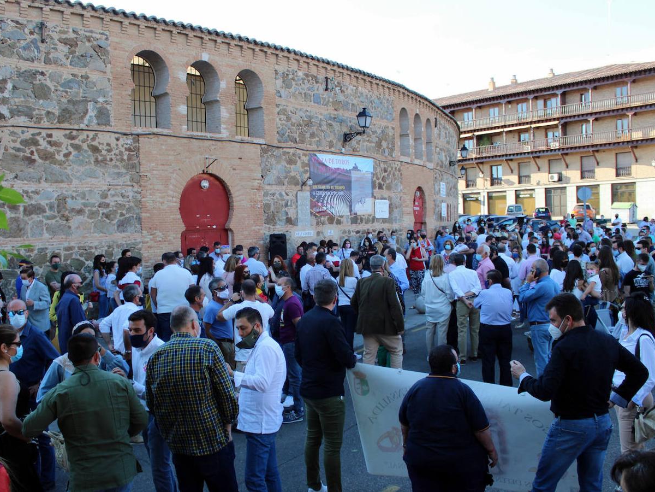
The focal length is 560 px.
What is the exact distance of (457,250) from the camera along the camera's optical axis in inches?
574

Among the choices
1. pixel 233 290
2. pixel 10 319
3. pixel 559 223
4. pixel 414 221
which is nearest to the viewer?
pixel 10 319

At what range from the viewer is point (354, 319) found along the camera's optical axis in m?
9.61

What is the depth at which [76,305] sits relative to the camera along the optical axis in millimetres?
7484

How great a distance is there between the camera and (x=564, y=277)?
9.25 m

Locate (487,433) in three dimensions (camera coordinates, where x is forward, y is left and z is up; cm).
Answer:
(368, -105, -123)

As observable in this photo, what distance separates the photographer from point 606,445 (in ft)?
13.6

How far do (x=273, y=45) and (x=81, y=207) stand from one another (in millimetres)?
7579

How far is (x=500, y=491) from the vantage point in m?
5.14

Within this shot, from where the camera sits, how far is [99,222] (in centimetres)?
1352

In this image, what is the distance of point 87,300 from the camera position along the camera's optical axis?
13.0 meters

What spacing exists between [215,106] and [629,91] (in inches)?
1707

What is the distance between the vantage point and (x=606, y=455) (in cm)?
579

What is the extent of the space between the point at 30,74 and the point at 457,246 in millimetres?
11477

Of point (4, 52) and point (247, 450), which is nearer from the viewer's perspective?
point (247, 450)

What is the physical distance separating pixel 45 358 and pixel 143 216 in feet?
30.6

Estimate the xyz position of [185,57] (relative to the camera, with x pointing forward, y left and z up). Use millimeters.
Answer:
(14969, 3843, 5095)

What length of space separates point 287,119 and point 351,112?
3181 mm

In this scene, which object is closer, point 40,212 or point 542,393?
point 542,393

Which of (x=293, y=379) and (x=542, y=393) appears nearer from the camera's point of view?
(x=542, y=393)

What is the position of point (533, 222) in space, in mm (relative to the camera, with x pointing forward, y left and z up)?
(31344, -11466, 1296)

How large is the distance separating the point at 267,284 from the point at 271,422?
20.8ft

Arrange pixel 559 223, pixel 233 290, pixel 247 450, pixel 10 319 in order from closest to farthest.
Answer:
pixel 247 450
pixel 10 319
pixel 233 290
pixel 559 223
